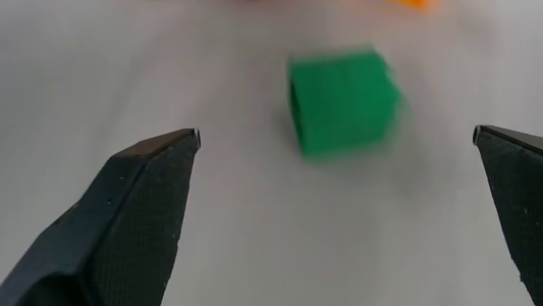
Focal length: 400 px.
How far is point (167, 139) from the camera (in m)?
0.089
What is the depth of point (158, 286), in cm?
7.4
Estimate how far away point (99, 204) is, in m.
0.063
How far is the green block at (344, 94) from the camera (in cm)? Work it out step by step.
Actual size ≈ 3.9 cm
Edges: (340, 54), (351, 149)
Apparent size = √((351 - 340)² + (149 - 54)²) = 96 px
Distance = focal length × actual size / apparent size = 400 × 3.9 / 96 = 16.2 cm
